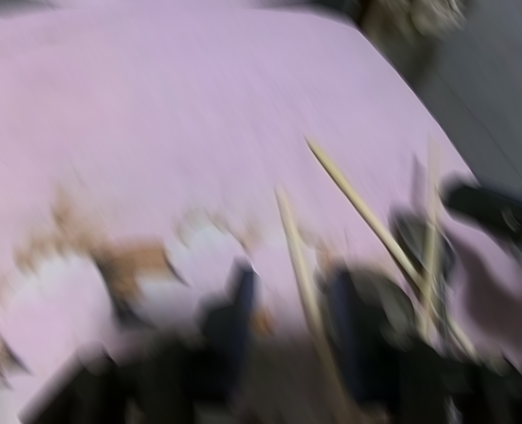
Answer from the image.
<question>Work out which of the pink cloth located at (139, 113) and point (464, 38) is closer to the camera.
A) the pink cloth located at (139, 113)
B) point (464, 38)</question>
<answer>A)</answer>
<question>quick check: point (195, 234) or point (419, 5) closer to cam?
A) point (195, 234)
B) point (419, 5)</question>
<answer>A)</answer>
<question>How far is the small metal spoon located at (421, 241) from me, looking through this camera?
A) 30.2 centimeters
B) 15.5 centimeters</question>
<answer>B)</answer>
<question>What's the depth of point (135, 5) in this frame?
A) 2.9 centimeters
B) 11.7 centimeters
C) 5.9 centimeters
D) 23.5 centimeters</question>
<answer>D)</answer>
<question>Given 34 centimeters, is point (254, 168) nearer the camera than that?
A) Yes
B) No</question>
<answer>A)</answer>
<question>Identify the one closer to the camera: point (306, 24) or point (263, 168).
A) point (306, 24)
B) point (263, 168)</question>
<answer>B)</answer>
